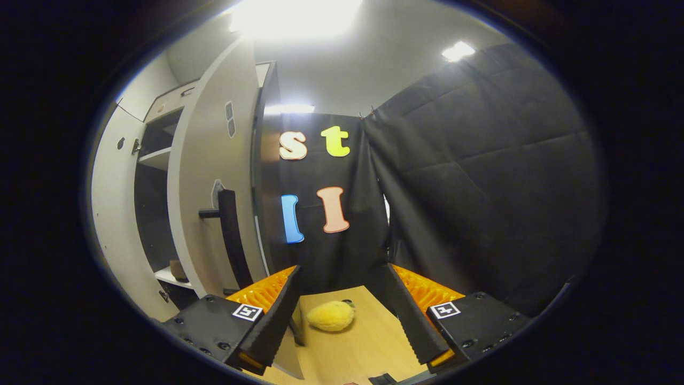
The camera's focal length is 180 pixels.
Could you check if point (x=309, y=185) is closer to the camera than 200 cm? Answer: yes
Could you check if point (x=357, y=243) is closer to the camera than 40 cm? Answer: no
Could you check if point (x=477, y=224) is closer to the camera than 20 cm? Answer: no
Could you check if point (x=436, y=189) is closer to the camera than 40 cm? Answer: no
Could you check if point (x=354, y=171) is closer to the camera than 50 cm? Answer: no
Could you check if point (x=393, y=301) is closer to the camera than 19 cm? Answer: yes
